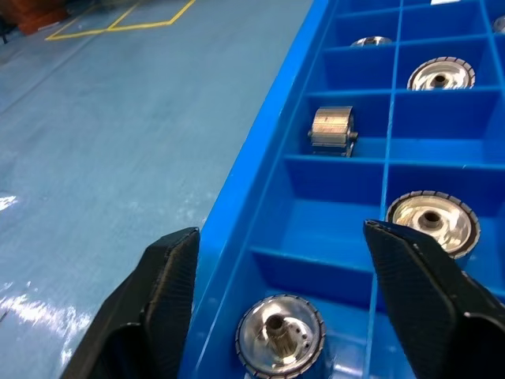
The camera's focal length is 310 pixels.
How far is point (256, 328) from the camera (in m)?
0.13
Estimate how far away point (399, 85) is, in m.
0.23
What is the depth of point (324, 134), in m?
0.20
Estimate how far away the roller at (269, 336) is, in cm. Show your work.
True span ~ 3.6 cm
Edge pixels: (235, 336), (324, 336)
Span in pixels = 324 - 235 = 89 px
Depth = focal length * true span / span in pixels = 310 * 3.6 / 89 = 12.5 cm
